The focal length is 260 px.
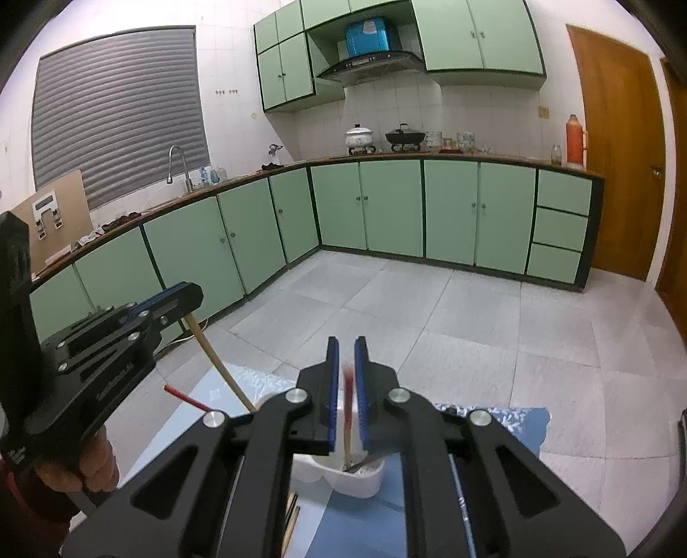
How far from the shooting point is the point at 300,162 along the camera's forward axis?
2.005 m

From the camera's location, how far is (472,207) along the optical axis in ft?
4.723

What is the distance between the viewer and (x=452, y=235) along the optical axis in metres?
1.611

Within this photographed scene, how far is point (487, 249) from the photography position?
1.508 m

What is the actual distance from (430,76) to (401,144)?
0.591 meters

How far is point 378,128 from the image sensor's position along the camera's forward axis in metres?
2.009

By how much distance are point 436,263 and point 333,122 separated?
1640mm

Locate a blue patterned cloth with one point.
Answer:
(507, 423)

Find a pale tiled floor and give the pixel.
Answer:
(430, 309)

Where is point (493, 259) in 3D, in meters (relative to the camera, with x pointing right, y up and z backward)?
(0.969, 0.143, -1.511)

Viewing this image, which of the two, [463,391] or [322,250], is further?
[322,250]

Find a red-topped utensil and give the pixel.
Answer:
[348, 412]

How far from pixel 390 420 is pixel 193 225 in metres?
1.523

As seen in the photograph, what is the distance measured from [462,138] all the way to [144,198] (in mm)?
2164

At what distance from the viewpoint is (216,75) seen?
1.524m

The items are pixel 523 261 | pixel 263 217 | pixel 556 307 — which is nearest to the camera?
pixel 556 307

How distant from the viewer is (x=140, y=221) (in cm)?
102.2

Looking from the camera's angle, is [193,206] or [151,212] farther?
[193,206]

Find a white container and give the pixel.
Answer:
(365,479)

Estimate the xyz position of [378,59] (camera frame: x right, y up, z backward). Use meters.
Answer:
(0.233, 1.508, -1.303)

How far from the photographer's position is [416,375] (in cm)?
101.4
